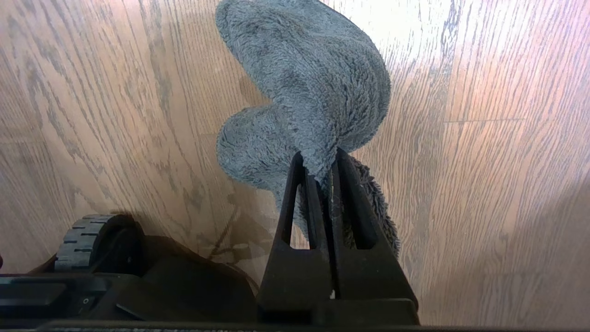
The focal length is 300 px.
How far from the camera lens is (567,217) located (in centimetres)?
53.2

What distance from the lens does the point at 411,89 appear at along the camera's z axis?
0.434 metres

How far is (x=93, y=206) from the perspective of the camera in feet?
1.698

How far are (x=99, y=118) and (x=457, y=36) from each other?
21.19 inches

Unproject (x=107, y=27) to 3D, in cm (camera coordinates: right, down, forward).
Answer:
(-25.6, -19.3, 39.7)

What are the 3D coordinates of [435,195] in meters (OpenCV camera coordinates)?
(0.243, 0.044, 0.515)

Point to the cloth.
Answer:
(303, 92)

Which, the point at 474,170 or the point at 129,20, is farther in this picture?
the point at 474,170

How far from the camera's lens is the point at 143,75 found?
0.425 metres

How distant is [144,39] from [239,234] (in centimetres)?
34.5

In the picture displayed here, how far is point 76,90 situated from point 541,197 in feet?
2.564

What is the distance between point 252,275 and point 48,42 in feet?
1.632

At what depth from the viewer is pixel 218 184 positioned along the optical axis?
1.640 feet

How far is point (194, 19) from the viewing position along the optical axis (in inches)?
15.50

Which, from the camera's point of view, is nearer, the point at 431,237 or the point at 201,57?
the point at 201,57

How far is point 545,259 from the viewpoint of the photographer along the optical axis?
22.63 inches

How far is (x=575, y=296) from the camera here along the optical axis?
2.008 feet

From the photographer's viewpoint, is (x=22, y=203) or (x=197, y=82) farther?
(x=22, y=203)
